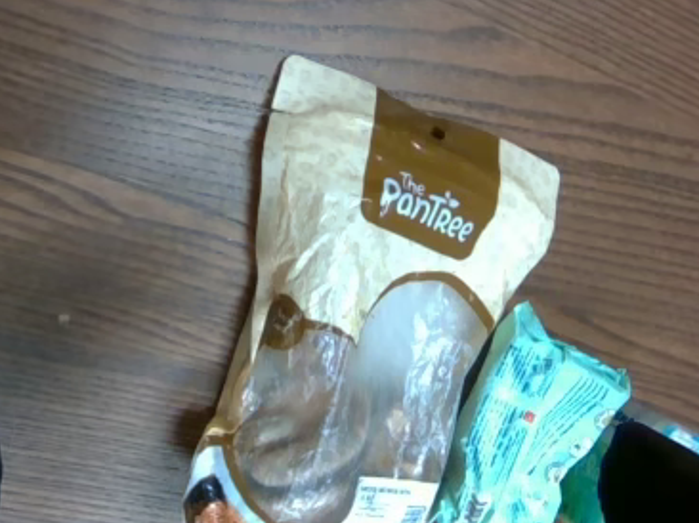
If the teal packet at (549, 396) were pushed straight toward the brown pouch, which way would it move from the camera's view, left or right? Left
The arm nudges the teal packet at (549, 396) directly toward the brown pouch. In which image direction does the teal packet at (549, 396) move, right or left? Left
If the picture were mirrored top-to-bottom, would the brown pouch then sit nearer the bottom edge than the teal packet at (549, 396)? Yes
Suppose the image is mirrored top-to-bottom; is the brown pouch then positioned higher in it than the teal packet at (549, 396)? No
